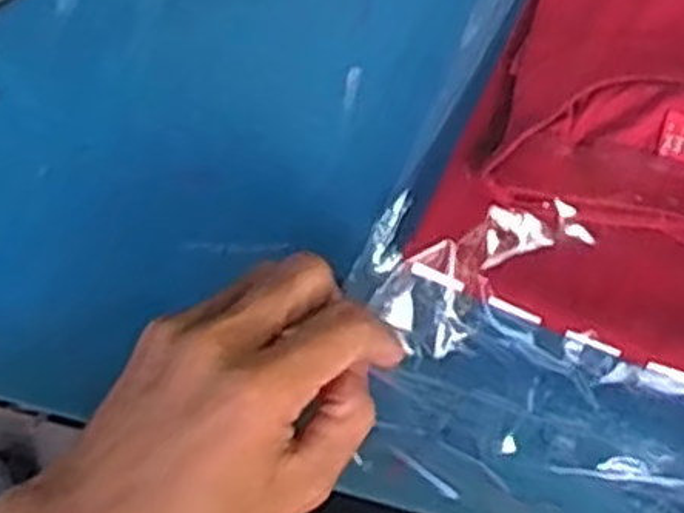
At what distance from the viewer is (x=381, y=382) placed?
0.414 m

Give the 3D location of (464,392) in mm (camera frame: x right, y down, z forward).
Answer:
(51, 56, 414)

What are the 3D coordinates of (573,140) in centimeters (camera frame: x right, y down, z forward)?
(10.2, -5.1, 43.1)

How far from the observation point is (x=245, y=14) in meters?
0.499

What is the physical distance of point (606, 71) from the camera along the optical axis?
1.467 feet

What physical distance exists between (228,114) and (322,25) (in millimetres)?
65

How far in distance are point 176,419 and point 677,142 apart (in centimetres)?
24.6

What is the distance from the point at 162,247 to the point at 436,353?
0.129 m

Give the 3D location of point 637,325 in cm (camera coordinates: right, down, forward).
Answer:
(12.3, 2.9, 40.7)

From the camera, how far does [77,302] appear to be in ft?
1.451

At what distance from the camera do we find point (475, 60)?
45.3 cm

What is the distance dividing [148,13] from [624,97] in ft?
0.766

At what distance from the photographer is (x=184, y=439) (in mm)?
343

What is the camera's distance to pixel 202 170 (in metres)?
0.466

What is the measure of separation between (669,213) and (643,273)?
3.1 centimetres

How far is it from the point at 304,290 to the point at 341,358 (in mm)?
30

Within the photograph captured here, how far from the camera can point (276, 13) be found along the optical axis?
0.498 meters

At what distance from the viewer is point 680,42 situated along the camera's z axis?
17.76 inches
